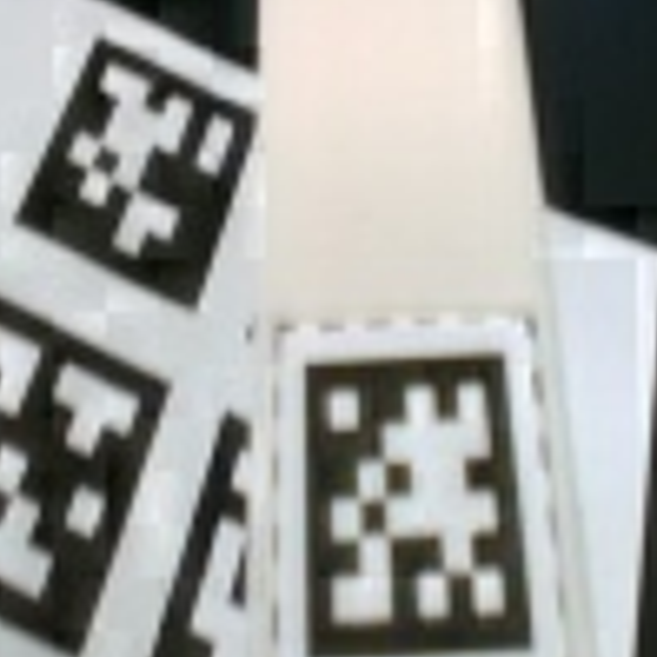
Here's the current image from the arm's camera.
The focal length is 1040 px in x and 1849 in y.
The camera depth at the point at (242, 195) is 27.8 centimetres.
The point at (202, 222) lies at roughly 27.2 centimetres from the camera.
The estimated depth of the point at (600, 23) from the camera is 32.1 centimetres.
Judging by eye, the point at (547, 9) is 32.2 centimetres from the camera.
